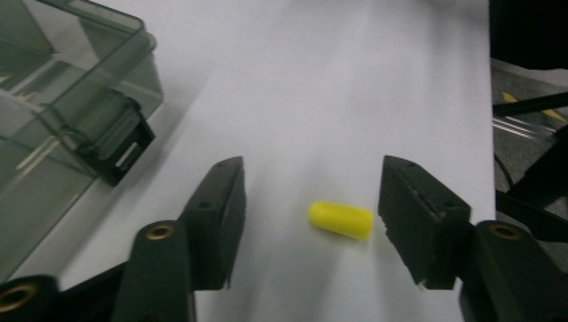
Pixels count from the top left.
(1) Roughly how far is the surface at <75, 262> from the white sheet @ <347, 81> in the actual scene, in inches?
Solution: Around 6.1 inches.
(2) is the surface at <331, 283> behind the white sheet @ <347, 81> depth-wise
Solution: No.
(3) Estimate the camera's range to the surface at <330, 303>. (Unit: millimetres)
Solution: I'd say 107 millimetres.
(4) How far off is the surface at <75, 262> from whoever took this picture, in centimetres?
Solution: Looks like 10.2 centimetres.
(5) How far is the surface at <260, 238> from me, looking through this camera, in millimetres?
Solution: Around 116 millimetres.
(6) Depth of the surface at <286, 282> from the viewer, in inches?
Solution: Maybe 4.3 inches.
